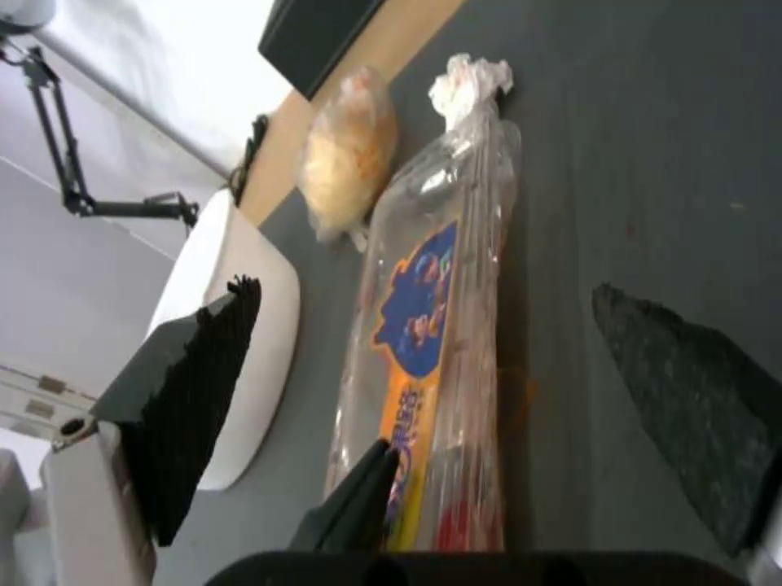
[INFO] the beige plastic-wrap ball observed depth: 30.9 cm.
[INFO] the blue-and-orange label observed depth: 20.5 cm.
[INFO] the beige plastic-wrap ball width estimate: 7.0 cm.
